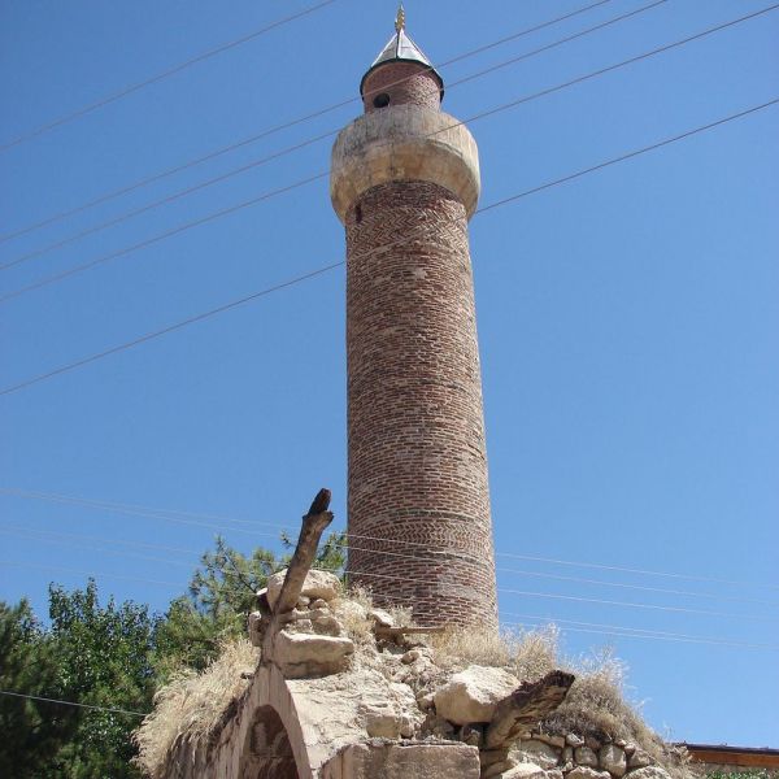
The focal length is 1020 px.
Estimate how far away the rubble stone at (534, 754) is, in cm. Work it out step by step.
Edges: (514, 746), (559, 760)
Physical size ≈ 34.7 cm
Size in pixels = √((559 − 514)² + (760 − 746)²) = 47 px
Distance from the camera = focal length × physical size ÷ size in pixels = 1020 × 34.7 ÷ 47 = 753.1 cm
